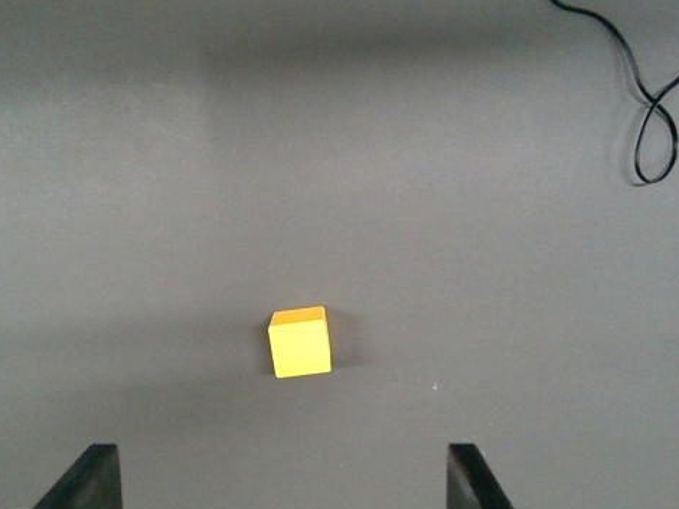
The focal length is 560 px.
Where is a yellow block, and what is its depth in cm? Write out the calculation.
Position in the image: (302, 342)
Opposite edges: (270, 346), (329, 338)
Apparent span = √((329 - 270)² + (346 - 338)²) = 60 px
Physical span ≈ 5.2 cm
Distance from the camera = focal length · physical span / apparent span = 560 · 5.2 / 60 = 48.5 cm
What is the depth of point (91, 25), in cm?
50.3
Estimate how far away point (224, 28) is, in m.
0.502
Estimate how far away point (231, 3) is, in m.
0.498
